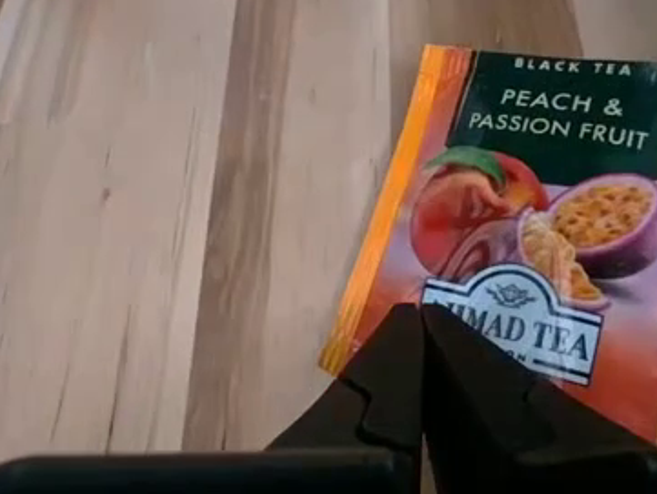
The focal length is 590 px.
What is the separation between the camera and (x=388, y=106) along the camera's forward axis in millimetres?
115

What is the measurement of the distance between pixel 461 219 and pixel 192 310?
0.053 metres

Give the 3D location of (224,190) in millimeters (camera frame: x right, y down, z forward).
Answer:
(-21, -12, 121)

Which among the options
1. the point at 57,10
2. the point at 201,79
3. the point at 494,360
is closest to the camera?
the point at 494,360

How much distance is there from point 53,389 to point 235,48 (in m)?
0.080

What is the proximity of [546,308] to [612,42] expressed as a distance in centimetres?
5.4

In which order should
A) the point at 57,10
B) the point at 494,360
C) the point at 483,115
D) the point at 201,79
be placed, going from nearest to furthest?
the point at 494,360 → the point at 483,115 → the point at 201,79 → the point at 57,10

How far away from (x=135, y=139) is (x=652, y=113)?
0.341 feet

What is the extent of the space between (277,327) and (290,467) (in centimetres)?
7.3

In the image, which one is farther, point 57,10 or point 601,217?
point 57,10

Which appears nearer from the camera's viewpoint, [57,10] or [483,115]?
[483,115]

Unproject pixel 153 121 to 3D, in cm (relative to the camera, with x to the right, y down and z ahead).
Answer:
(-3.8, -2.8, 13.2)

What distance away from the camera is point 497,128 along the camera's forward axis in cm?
10.3

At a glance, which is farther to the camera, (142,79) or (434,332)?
(142,79)

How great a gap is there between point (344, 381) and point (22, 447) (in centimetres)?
7.5

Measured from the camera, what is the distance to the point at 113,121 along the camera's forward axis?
5.35 inches

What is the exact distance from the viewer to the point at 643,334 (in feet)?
0.280

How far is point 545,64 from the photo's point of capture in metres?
0.105

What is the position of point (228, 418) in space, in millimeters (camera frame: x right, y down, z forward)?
(-17, 30, 106)

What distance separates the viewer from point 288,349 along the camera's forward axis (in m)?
0.106

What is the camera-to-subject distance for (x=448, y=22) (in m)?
0.117

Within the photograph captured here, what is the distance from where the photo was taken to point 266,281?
0.112 metres

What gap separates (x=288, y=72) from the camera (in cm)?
12.6
